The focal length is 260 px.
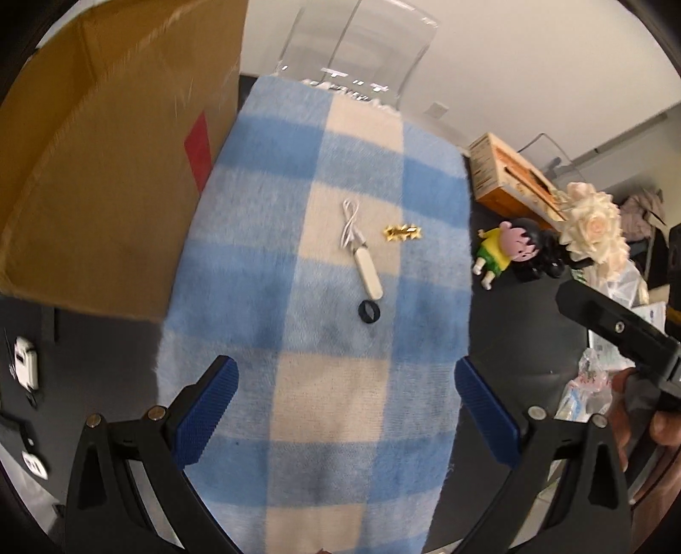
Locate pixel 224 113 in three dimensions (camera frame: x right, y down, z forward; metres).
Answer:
(-0.140, -0.191, 0.229)

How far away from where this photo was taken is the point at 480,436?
0.331 m

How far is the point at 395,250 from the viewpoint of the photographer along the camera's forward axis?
0.334 meters

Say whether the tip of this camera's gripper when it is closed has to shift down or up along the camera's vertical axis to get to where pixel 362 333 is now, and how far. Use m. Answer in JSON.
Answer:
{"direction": "down", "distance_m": 0.025}

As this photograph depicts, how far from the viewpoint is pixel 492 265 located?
38.0cm

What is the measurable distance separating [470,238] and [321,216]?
24.6 centimetres

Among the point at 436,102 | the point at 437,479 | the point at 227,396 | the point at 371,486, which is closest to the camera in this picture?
the point at 227,396

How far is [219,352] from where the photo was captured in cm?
23.9

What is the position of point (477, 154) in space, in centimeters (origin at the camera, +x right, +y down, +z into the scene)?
(25.8, -24.9, 42.6)

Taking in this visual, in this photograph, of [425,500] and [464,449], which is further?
[464,449]

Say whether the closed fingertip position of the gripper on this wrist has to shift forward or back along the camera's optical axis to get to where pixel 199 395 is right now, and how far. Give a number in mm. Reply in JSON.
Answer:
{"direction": "back", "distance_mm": 56}

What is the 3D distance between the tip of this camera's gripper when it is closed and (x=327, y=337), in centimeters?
15.6

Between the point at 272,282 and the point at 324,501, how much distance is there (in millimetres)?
278

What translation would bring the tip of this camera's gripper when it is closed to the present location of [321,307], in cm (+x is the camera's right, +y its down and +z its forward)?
(-2.7, -0.6, 15.6)

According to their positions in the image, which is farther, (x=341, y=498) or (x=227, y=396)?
(x=341, y=498)

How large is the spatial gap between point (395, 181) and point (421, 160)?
80 millimetres

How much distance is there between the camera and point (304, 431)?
25.2 cm

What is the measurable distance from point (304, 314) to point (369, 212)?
0.155m

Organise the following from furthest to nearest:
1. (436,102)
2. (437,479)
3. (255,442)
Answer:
1. (436,102)
2. (437,479)
3. (255,442)

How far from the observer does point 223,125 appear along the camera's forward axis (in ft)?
0.814

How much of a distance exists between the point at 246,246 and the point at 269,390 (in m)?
0.157

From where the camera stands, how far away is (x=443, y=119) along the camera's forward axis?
1.087 m

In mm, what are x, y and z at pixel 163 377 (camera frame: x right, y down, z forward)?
(-191, 100, 211)

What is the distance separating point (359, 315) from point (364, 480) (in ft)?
0.708

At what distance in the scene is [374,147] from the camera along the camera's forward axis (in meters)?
0.358

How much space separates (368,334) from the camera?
299 mm
